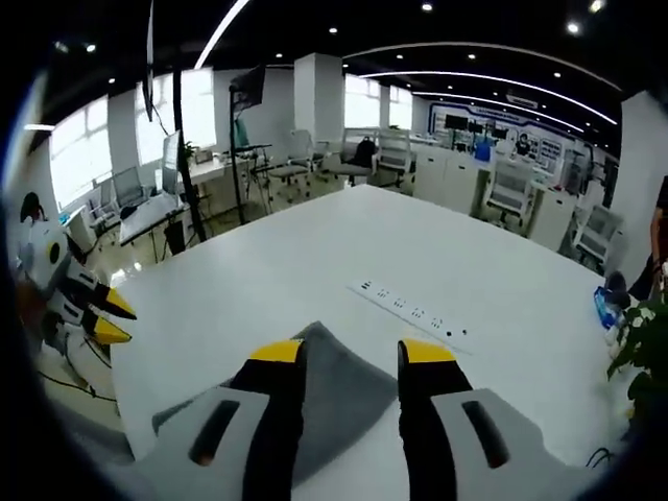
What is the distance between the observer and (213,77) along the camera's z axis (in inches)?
113.52

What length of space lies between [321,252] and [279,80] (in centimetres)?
501.2

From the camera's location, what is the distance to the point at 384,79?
5.248m

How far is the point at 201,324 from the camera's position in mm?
352

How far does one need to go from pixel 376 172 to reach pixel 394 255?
232.9 cm

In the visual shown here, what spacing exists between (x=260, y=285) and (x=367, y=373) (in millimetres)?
299

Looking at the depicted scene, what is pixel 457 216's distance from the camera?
79.3 centimetres

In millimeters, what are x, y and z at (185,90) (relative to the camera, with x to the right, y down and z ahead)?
(-3066, -2935, 2576)

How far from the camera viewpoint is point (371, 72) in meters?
4.694

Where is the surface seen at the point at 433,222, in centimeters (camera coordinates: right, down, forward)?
(31.2, -7.5, 74.0)

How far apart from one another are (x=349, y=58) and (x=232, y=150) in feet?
14.226

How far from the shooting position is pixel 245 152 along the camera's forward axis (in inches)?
84.54

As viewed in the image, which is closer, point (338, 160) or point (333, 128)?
point (338, 160)

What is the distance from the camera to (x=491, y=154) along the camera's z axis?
239.2cm

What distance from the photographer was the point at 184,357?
0.919 ft

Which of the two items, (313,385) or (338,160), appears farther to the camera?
(338,160)

